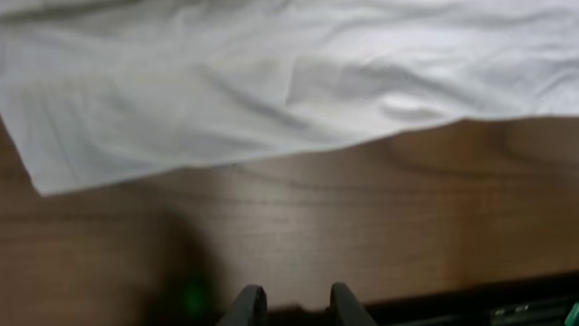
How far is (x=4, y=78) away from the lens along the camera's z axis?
18.0cm

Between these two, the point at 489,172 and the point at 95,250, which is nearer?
the point at 95,250

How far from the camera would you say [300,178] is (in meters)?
0.269

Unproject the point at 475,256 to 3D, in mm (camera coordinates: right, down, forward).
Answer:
(166, 84, 337)

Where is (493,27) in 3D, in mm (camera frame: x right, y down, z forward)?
(119, -80, 223)

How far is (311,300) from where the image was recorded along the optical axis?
1.065 ft

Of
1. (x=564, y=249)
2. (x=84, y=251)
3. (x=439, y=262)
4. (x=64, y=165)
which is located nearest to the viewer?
(x=64, y=165)

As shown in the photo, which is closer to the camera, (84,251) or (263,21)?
(263,21)

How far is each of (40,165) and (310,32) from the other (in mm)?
173

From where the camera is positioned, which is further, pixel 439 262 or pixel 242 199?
pixel 439 262

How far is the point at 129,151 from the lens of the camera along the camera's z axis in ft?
0.755

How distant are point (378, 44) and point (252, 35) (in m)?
0.073

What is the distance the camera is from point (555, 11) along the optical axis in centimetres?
22.5

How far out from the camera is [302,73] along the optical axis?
0.228 m

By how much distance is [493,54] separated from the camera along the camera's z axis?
0.246 metres

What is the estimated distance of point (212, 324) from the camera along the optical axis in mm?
315

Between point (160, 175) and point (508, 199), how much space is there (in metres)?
0.275

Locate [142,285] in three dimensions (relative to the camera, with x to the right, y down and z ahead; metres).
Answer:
(-0.112, 0.093, 0.286)

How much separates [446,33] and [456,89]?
45 mm

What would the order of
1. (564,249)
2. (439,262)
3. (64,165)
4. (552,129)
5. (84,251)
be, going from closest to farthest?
(64,165) → (84,251) → (552,129) → (439,262) → (564,249)

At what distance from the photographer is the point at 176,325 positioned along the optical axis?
0.309m

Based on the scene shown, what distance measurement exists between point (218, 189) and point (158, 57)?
0.101 m

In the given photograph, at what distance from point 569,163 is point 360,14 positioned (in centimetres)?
23.0
